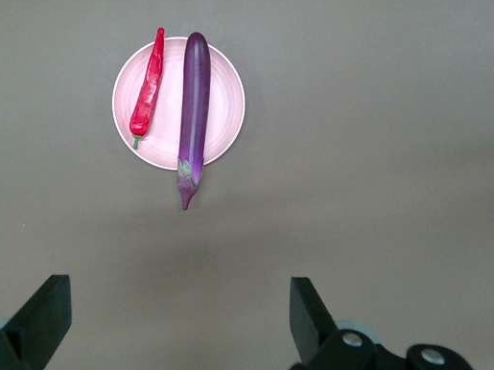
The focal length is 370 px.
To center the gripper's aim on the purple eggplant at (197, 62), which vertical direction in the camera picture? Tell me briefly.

In the picture, up.

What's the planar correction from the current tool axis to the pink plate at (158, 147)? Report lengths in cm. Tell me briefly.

Just 6 centimetres to the left and 2 centimetres up.

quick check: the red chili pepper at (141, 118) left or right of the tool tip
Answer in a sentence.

For the red chili pepper, it's left.

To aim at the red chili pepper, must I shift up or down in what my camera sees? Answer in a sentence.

Go up.

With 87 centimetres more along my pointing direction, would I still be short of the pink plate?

no

